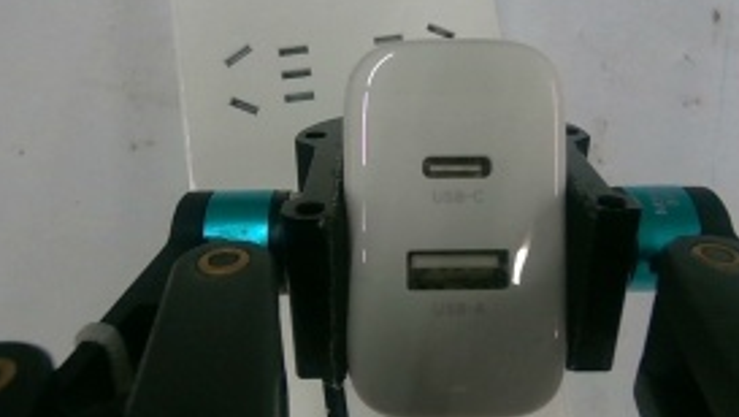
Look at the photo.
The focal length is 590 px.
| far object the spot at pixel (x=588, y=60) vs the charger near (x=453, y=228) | The spot at pixel (x=588, y=60). |
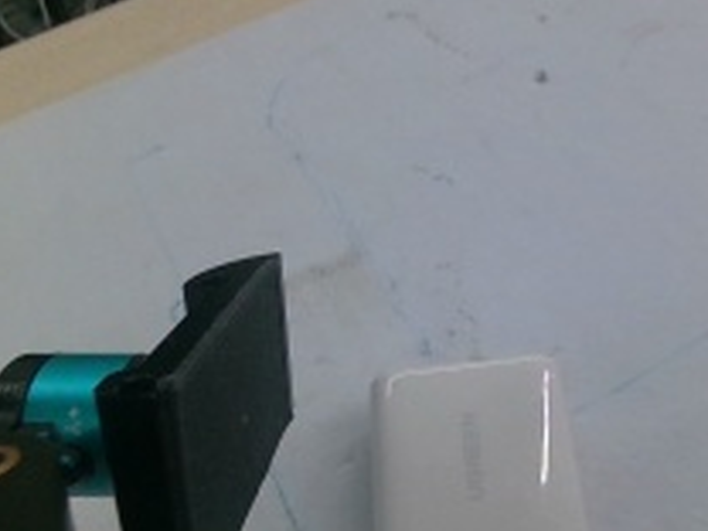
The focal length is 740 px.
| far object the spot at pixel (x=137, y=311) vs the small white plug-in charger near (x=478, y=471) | The spot at pixel (x=137, y=311). |
